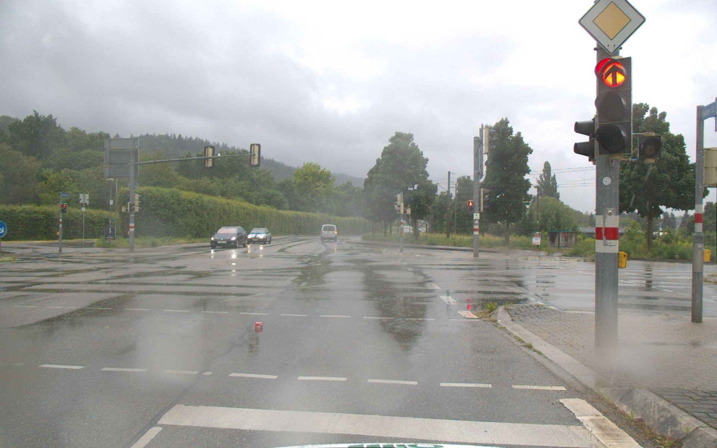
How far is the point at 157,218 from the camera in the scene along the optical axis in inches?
1906

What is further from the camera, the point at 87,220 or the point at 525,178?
the point at 87,220

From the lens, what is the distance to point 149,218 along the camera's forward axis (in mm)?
48017

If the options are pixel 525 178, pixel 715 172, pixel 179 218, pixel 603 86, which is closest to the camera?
pixel 603 86

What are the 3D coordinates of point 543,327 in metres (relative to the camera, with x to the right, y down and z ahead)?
(2.62, 1.49, 8.83)

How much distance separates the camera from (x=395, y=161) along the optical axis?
53.9m

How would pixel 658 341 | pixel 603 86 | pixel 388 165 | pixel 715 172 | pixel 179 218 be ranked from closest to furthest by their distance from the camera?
pixel 603 86 < pixel 658 341 < pixel 715 172 < pixel 179 218 < pixel 388 165

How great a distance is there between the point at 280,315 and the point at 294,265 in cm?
1204

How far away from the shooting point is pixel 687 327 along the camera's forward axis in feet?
30.0

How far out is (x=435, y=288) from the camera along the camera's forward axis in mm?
14701

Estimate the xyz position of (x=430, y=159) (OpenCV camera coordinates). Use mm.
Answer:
(5957, -5216, 54430)

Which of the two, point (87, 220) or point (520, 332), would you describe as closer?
point (520, 332)

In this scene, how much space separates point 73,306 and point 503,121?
38.6m

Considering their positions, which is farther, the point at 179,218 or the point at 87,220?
the point at 87,220

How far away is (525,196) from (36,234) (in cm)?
3848

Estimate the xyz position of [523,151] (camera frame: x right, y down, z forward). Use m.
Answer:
(11.83, -4.86, 44.84)

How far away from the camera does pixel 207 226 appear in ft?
181

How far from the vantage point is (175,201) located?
49629mm

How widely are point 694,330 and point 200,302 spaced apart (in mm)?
8415

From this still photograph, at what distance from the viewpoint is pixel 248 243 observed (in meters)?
45.0

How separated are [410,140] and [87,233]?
30.4m

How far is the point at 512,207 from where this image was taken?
48.2m

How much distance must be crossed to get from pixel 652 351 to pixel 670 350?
25 centimetres
